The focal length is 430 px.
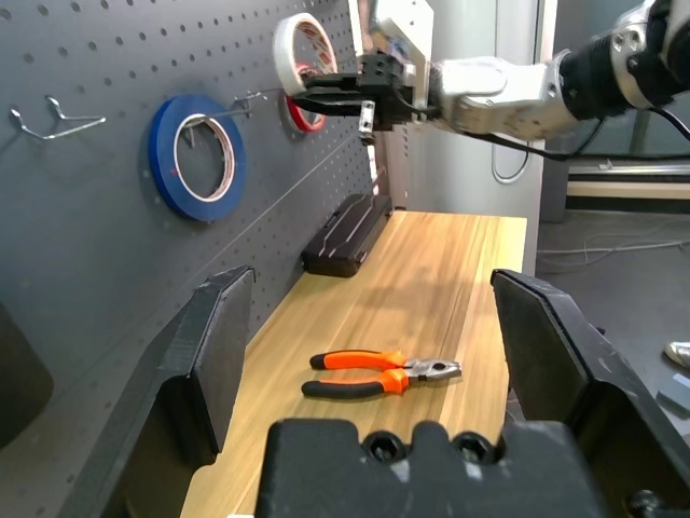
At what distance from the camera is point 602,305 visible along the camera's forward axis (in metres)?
1.282

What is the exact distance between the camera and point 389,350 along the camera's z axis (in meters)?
0.459

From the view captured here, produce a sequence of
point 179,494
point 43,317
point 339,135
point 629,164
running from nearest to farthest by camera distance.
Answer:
point 179,494, point 43,317, point 339,135, point 629,164

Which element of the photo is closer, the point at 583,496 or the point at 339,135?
the point at 583,496

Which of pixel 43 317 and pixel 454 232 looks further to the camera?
pixel 454 232

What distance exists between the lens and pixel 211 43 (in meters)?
0.414

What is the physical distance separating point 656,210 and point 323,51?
5.495 feet

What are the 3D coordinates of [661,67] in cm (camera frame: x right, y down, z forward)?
(23.4, -13.8, 30.5)

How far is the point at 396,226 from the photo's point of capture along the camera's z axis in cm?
69.2

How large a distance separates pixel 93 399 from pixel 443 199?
0.894m

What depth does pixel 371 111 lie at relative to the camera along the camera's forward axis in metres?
0.408

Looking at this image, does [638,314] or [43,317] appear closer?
[43,317]

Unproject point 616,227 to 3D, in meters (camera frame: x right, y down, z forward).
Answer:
(1.050, -0.117, 1.599)

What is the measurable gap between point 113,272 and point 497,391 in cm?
35.0

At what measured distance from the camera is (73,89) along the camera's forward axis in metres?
0.294

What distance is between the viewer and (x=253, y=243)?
19.63 inches

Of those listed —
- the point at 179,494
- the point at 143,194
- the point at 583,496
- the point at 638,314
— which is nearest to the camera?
the point at 583,496

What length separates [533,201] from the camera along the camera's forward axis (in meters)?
1.043

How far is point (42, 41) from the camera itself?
0.274 meters

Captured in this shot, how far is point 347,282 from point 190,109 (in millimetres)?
296

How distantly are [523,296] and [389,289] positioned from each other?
44.7cm

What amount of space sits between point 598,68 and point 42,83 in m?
0.408

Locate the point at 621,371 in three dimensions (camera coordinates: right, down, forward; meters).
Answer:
(0.052, 0.021, 0.078)
